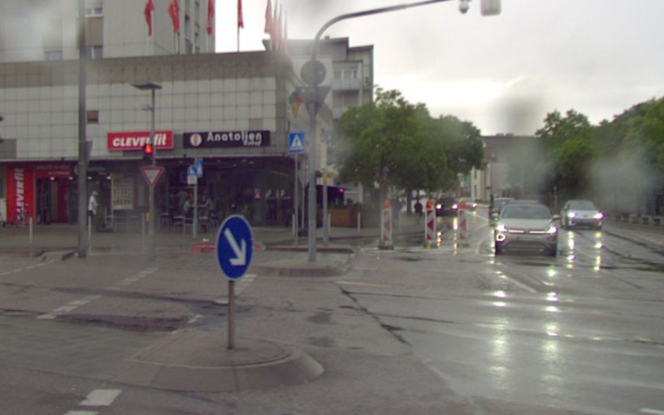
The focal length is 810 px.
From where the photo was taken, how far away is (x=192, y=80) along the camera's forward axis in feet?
120

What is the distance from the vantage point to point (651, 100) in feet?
205

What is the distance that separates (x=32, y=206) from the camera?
38.2 metres

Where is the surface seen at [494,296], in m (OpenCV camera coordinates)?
(2.68, 1.46, 14.26)

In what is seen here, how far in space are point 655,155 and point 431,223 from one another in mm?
34505

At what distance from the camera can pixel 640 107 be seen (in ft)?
234

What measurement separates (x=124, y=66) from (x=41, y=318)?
27.6 meters

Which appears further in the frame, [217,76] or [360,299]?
[217,76]

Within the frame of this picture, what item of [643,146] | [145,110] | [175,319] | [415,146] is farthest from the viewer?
[643,146]

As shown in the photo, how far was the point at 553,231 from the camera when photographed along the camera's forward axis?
24.6 meters

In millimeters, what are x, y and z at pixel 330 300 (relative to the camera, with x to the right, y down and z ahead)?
(-72, 1454, 13119)

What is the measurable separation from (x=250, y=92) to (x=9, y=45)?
18.4m

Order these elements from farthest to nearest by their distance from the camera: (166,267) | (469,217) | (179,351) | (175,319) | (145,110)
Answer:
(179,351) > (145,110) > (469,217) > (166,267) > (175,319)

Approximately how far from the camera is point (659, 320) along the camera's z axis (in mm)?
11427

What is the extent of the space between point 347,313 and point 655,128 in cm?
5152

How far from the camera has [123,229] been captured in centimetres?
3401

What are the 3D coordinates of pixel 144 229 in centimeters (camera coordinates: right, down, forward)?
(-857, 98, 3599)

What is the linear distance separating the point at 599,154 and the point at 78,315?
7038 centimetres

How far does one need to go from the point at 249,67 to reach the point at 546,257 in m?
17.2

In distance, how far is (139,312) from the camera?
37.9 feet

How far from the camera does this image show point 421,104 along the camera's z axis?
4284cm

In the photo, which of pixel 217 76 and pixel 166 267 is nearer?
pixel 166 267
